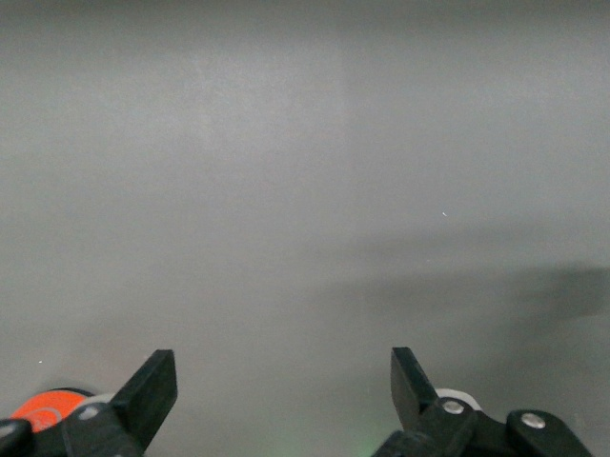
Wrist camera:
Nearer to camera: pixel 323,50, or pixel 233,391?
pixel 323,50

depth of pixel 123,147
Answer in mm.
around 558mm

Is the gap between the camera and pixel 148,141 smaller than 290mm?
no

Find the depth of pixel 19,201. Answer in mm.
around 576mm

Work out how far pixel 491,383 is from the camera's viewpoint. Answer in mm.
around 626mm

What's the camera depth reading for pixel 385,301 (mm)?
around 600mm

